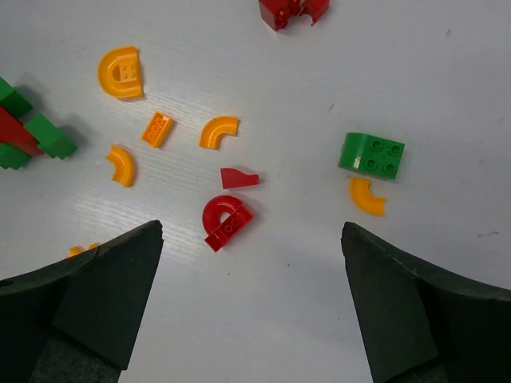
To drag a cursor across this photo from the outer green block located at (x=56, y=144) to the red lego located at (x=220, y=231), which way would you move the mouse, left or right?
right
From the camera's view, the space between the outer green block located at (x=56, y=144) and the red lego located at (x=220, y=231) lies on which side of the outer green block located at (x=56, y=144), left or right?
right
